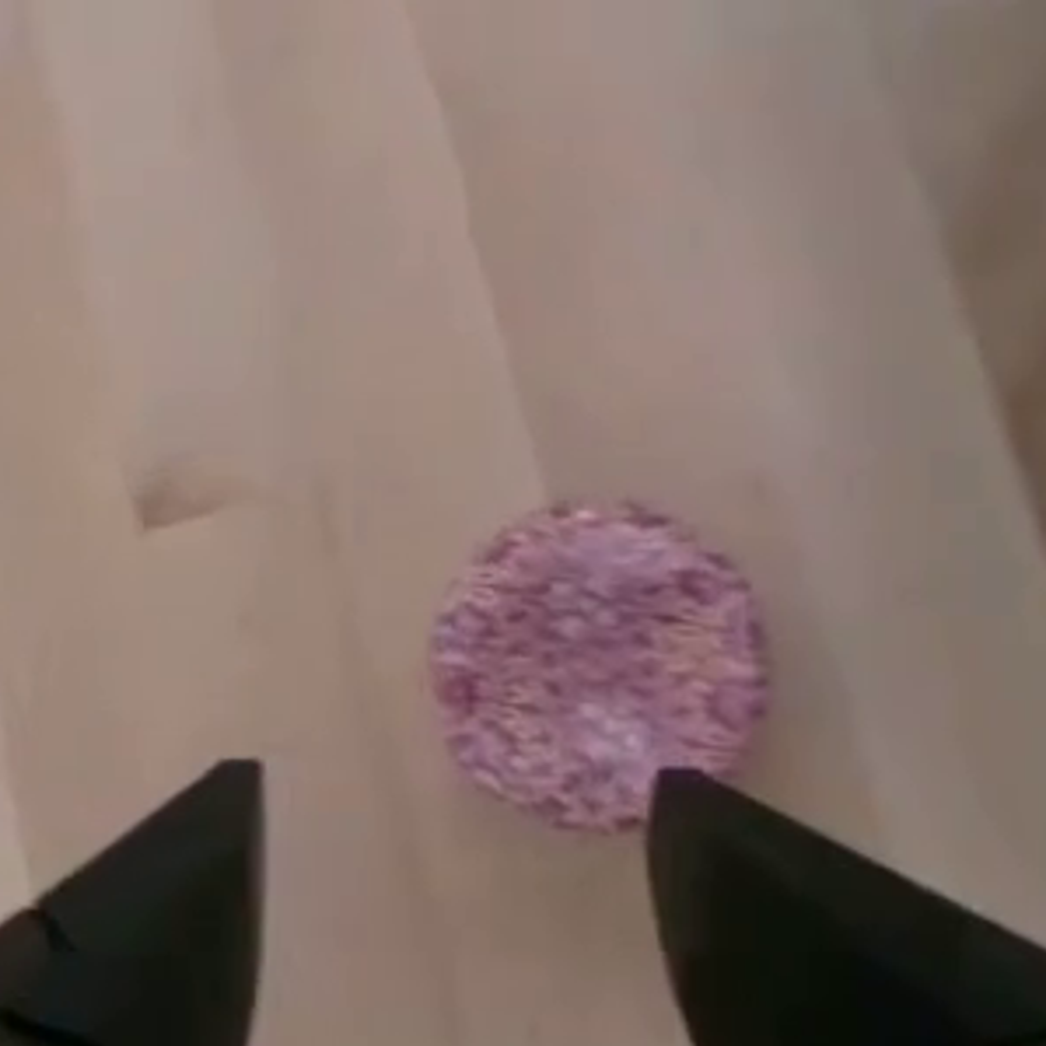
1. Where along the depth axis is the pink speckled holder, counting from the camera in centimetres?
About 21 cm
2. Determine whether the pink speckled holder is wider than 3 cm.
Yes
